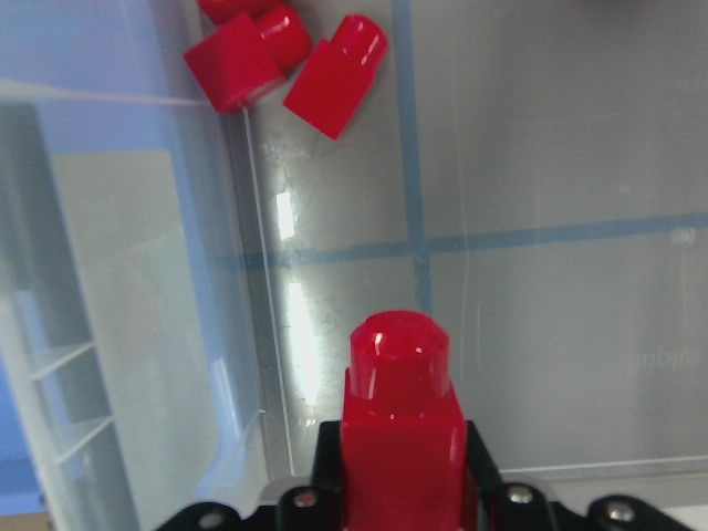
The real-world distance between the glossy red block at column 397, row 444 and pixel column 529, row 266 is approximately 21.1cm.
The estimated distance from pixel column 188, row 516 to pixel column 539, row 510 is 7.2cm.
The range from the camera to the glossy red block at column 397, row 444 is 12.3cm.
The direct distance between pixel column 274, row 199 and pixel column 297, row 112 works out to 5.8cm.
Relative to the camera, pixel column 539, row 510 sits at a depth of 10.5cm.
